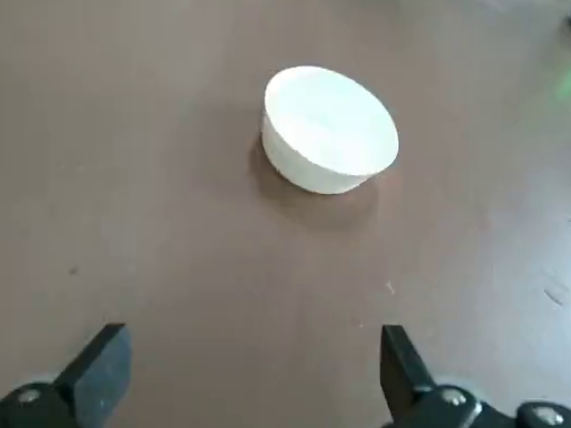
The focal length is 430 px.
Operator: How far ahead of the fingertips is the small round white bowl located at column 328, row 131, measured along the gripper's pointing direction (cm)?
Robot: 25.4cm
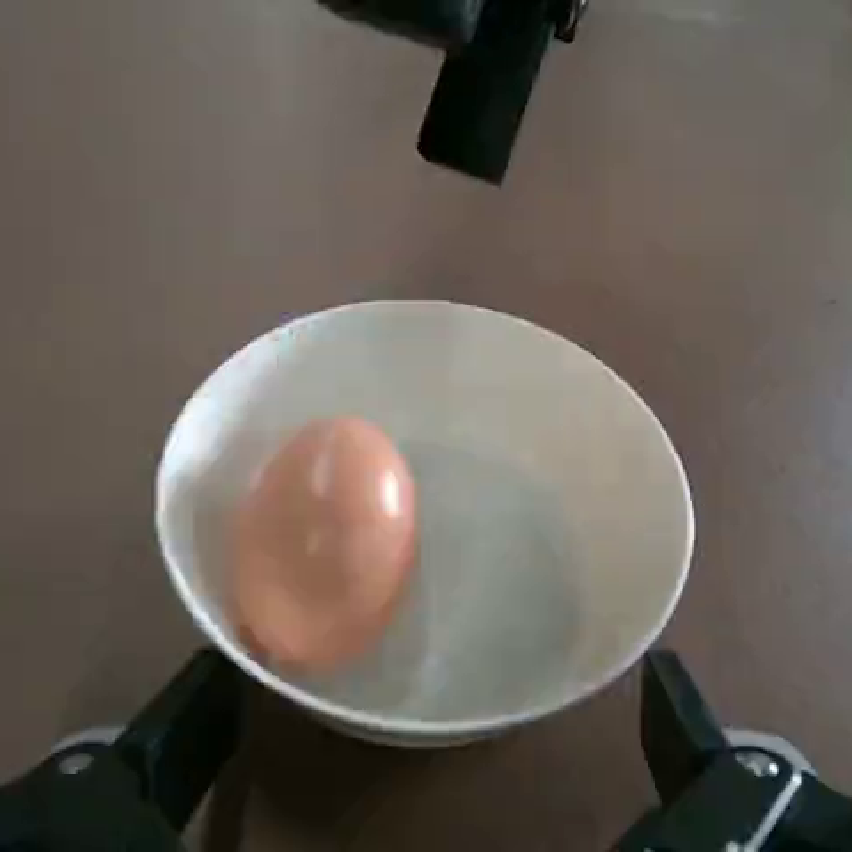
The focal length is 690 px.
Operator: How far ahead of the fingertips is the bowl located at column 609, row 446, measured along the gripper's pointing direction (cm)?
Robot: 3.4cm
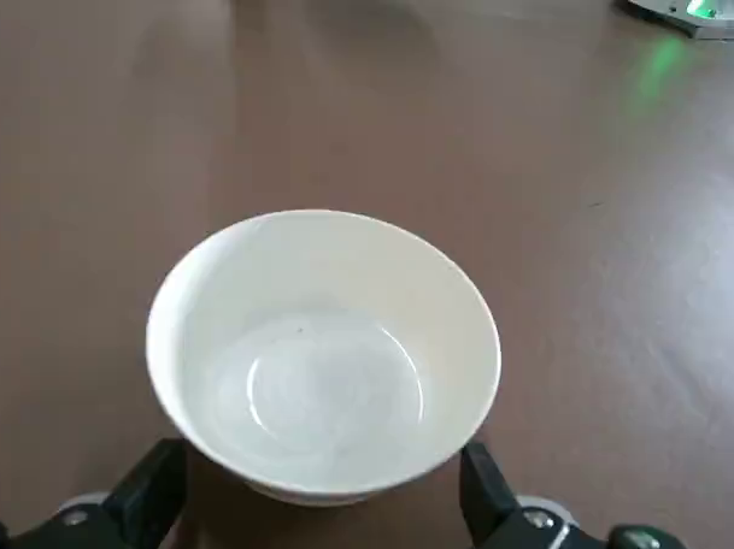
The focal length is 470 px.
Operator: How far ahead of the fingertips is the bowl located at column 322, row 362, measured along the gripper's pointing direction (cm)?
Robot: 4.6cm
